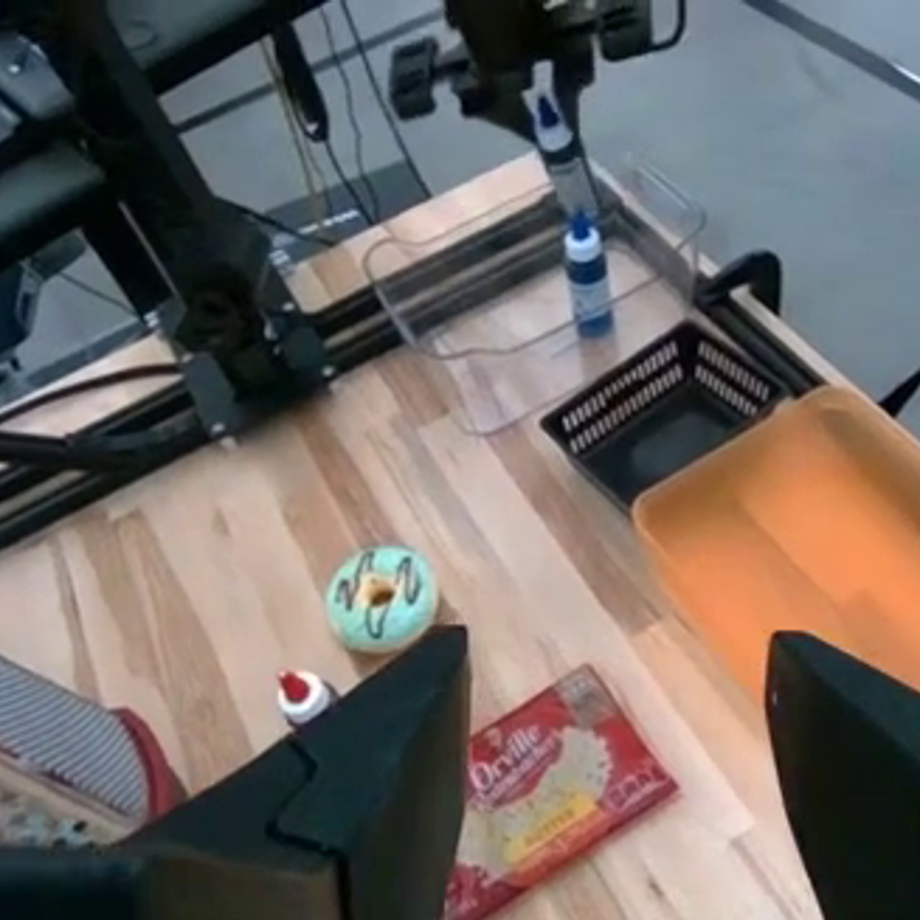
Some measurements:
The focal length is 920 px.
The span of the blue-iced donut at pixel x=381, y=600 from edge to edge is 8.1 cm.
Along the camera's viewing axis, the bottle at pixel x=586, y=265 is 74.6 cm out.
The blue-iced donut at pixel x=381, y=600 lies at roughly 66.9 cm from the camera.
